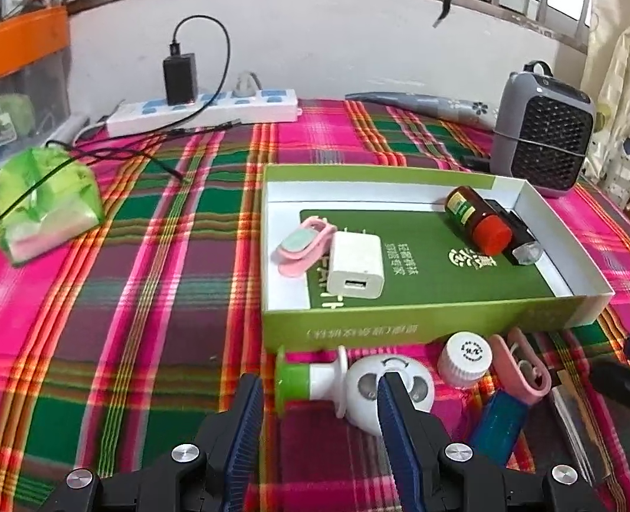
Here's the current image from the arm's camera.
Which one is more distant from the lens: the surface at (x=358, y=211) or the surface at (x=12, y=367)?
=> The surface at (x=358, y=211), by depth.
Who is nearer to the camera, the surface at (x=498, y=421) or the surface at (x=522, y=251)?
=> Closer: the surface at (x=498, y=421)
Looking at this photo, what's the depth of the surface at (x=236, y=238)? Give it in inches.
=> 10.1 inches.
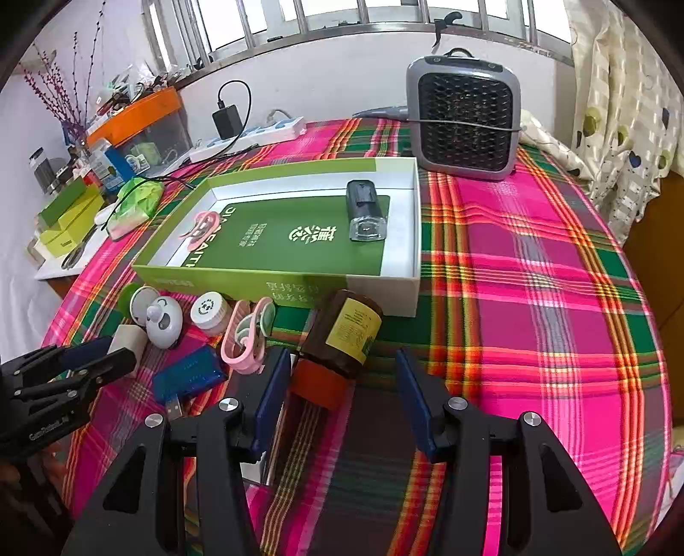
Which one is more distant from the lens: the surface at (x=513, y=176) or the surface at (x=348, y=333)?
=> The surface at (x=513, y=176), by depth.
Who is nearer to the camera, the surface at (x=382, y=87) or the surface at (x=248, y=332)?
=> Closer: the surface at (x=248, y=332)
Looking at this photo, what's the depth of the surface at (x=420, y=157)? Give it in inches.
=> 9.6 inches.
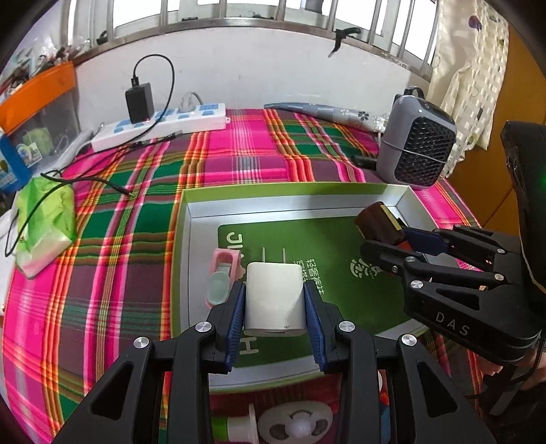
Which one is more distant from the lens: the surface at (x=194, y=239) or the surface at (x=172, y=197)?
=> The surface at (x=172, y=197), by depth.
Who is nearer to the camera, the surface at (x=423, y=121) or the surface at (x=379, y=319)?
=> Closer: the surface at (x=379, y=319)
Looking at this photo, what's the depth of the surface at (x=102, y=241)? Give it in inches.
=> 6.2 inches.
